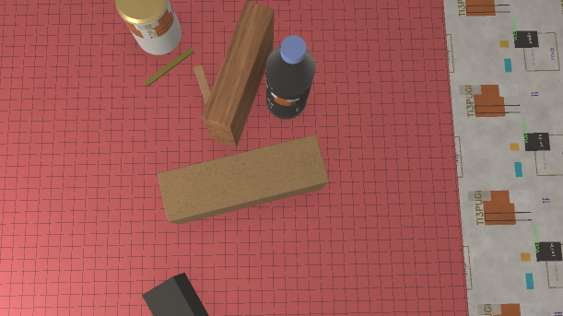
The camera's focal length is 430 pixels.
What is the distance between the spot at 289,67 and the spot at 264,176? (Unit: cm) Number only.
15.1
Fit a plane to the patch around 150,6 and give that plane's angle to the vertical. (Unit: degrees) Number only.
90
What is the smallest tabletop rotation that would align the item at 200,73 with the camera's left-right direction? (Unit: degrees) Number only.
71
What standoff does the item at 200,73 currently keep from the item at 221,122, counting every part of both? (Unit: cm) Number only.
1.4
